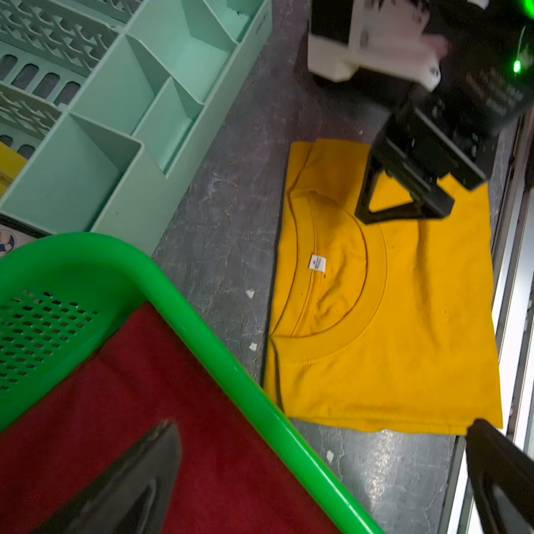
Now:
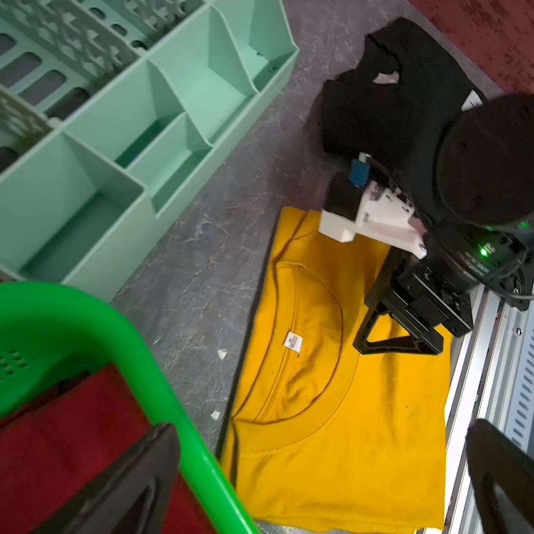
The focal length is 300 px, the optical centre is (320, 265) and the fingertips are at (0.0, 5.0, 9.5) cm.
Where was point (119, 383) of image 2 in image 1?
[157, 317]
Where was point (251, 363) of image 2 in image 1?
[281, 288]
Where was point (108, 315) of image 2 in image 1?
[131, 252]
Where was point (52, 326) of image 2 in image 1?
[92, 272]
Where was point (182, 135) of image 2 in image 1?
[177, 103]
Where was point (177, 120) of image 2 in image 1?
[166, 85]
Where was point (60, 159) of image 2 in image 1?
[75, 139]
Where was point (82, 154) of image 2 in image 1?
[91, 131]
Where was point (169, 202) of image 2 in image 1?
[175, 162]
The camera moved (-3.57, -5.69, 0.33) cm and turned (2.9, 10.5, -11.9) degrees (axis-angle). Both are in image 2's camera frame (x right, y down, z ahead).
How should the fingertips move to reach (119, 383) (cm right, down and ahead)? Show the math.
Same point in image 1: (157, 317)
Lens distortion: small
Without the rotation = (157, 317) rotated by (-2.9, -10.5, 11.9) degrees = (65, 295)
Shift in y = 295 - 383 = -88 px
Pixels from centre = 295 - 265 = 30 px
Depth = (focal length * move down - pixels from centre * move ahead) / shift = (300 * (-5.69) - 30 * 0.33) / (-88) = (-1707 - 9.9) / (-88) = -1716.9 / (-88) = 19.5 cm
Right of the camera: about -13.1 cm
Down from the camera: about 7.2 cm
From the fingertips = (right, down, depth) - fingertips = (-13.1, 7.2, 19.5) - (0.0, 5.0, 9.5) = (-13.1, 2.2, 10.0) cm
Is that point where the fingertips would close? no
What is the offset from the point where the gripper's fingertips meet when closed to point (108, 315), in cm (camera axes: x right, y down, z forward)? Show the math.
Same point in image 1: (131, 252)
Lens distortion: small
Without the rotation = (131, 252) rotated by (-2.9, -10.5, 11.9) degrees = (51, 216)
Shift in y = 216 - 315 = -99 px
Pixels from centre = 216 - 265 = -49 px
Depth = (focal length * move down - pixels from centre * move ahead) / shift = (300 * (-5.69) - (-49) * 0.33) / (-99) = (-1707 - (-16.17)) / (-99) = -1690.83 / (-99) = 17.1 cm
Right of the camera: about -12.1 cm
Down from the camera: about 2.7 cm
From the fingertips = (right, down, depth) - fingertips = (-12.1, 2.7, 17.1) - (0.0, 5.0, 9.5) = (-12.1, -2.3, 7.6) cm
Is that point where the fingertips would close? no
